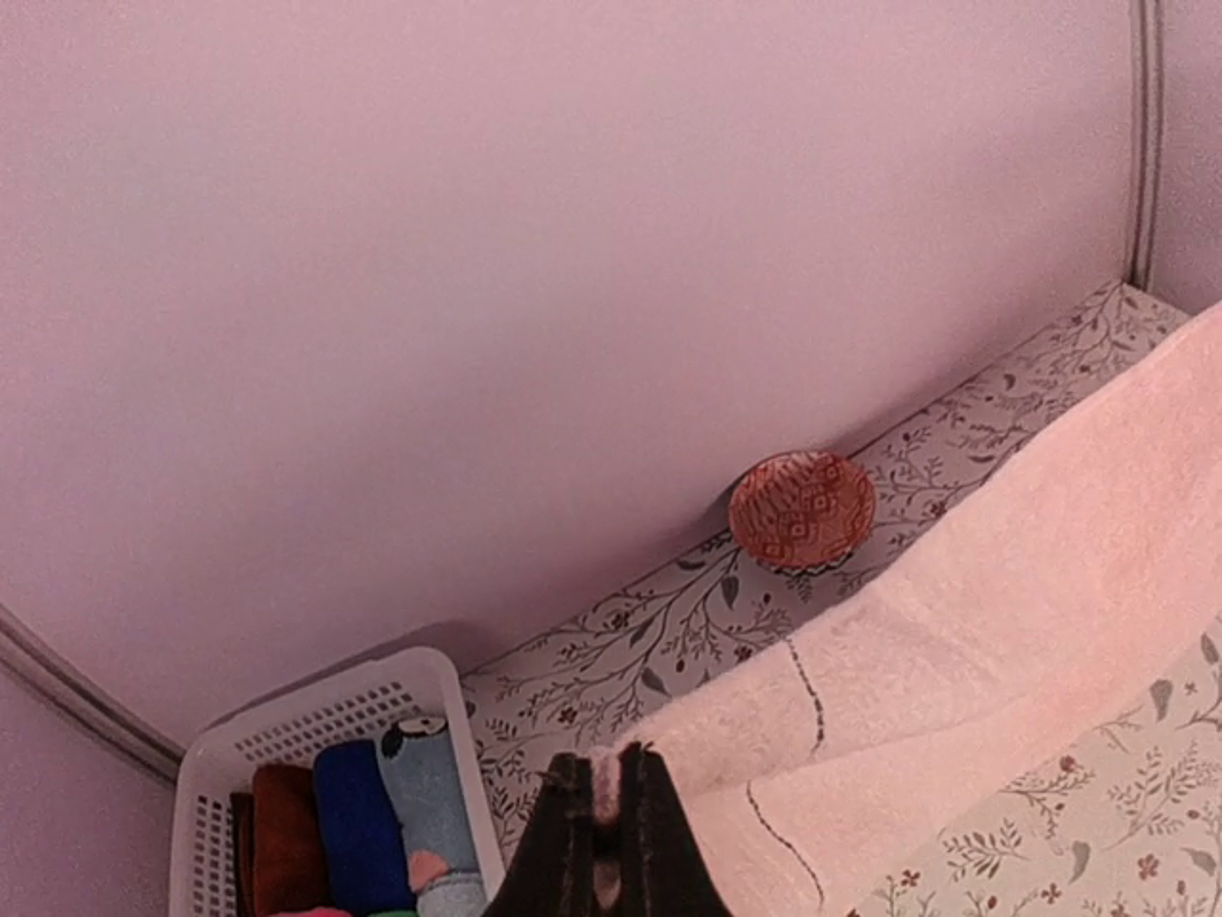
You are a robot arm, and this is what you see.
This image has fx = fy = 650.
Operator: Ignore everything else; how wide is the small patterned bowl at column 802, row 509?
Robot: I'd put it at 0.116 meters.
